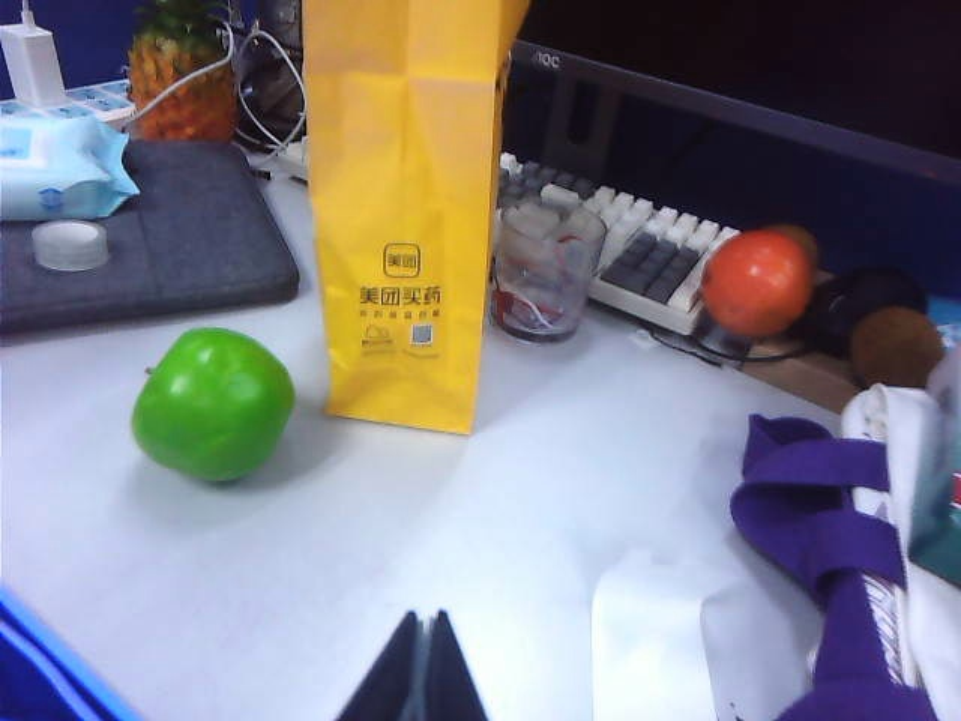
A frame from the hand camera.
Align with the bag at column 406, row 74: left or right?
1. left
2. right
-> 1
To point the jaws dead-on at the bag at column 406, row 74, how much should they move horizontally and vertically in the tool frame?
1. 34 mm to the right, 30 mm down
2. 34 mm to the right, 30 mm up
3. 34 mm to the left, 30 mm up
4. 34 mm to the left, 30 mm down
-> 3
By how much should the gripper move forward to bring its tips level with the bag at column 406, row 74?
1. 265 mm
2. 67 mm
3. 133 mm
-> 1
